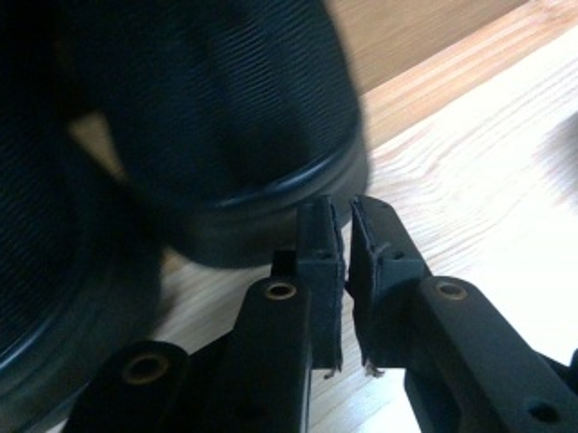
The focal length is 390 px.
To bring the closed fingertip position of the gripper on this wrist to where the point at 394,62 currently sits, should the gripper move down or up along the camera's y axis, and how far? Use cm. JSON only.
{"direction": "up", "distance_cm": 8.0}

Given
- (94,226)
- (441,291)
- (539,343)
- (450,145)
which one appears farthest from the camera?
(450,145)

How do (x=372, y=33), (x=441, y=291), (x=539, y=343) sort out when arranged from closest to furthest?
(x=441, y=291)
(x=539, y=343)
(x=372, y=33)

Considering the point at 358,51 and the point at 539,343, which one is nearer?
the point at 539,343

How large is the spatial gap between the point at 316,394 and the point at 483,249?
0.272 feet

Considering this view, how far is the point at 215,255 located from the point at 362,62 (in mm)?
113

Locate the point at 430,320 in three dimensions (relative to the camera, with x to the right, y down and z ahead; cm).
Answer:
(2.4, 1.7, 6.5)

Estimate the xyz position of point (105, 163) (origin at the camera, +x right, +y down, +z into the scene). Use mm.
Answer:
(-76, -22, 166)

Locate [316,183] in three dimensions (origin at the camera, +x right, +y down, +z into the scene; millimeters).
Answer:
(9, -11, 124)

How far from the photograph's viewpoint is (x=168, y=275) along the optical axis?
150 millimetres

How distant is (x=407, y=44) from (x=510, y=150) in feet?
0.23

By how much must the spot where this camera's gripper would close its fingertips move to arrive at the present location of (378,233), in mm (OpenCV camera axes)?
(5, -4, -28)

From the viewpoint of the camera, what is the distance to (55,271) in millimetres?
93

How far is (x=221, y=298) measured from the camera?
0.479 ft

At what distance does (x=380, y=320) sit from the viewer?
0.256 ft

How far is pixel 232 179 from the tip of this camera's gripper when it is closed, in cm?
3.7

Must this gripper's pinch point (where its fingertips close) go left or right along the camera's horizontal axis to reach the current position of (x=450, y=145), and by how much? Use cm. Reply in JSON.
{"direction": "right", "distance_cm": 5.5}

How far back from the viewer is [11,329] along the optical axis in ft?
0.29

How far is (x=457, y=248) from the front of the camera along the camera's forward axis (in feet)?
0.49

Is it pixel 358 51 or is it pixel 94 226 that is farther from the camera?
pixel 358 51

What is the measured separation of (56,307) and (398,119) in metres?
0.14

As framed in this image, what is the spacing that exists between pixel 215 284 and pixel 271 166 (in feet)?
0.18

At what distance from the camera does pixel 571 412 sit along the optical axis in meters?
0.04

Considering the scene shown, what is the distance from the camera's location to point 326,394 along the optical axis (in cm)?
13.3

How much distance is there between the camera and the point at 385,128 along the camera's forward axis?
0.17 metres

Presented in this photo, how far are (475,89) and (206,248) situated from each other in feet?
0.46

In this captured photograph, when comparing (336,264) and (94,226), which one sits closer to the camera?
(336,264)
